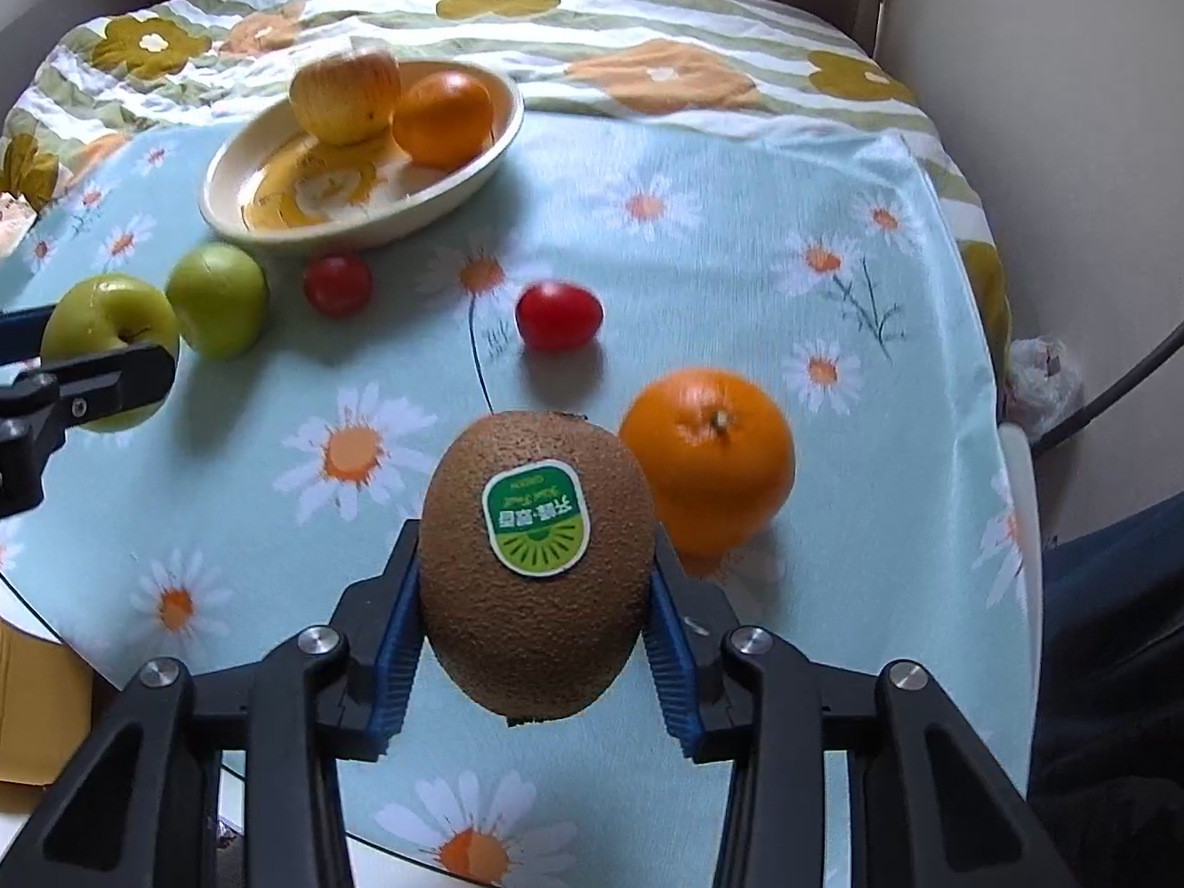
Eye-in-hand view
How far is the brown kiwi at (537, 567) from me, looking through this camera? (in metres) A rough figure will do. Maybe 0.09 metres.
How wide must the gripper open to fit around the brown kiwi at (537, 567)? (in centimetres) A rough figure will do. 4 centimetres or so.
